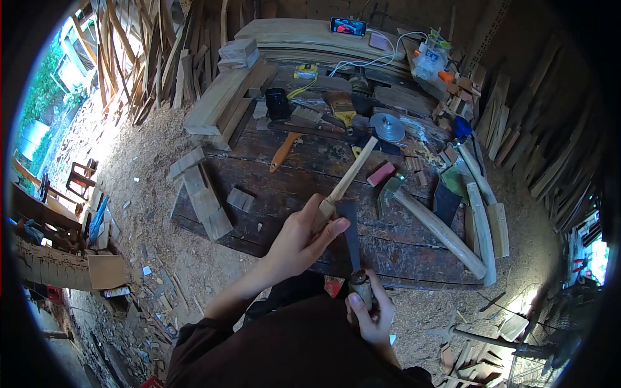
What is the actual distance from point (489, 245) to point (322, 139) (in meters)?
0.478

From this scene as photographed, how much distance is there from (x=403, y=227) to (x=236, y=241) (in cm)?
33.7

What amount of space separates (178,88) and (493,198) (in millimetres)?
2391

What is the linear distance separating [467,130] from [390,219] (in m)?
0.367

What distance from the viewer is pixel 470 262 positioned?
303 millimetres

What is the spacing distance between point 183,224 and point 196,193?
8.9 cm

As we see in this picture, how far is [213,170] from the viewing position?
1.301 feet

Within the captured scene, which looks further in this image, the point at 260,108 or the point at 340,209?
the point at 260,108

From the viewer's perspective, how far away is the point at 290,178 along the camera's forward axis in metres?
0.400

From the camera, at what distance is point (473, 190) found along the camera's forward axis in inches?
14.43

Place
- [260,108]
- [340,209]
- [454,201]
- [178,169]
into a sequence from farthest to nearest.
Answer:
[260,108]
[454,201]
[178,169]
[340,209]

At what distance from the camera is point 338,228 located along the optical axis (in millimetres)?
234

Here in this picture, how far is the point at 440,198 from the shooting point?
402 mm

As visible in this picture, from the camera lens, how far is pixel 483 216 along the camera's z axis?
34.1 centimetres

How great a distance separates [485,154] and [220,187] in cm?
241.4

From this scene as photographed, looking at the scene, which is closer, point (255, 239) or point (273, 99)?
point (255, 239)

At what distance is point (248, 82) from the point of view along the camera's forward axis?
43.7 cm

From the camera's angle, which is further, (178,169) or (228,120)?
(228,120)

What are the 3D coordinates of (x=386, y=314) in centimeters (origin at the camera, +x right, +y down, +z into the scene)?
(10.6, 17.2, 23.9)

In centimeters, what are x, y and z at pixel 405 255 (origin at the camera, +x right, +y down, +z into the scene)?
(18.6, 11.8, 35.8)

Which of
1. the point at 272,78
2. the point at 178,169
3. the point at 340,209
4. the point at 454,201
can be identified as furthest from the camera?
the point at 272,78

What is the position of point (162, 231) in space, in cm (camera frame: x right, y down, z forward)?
(-113.9, 25.7, 115.3)

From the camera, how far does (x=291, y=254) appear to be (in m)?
0.239
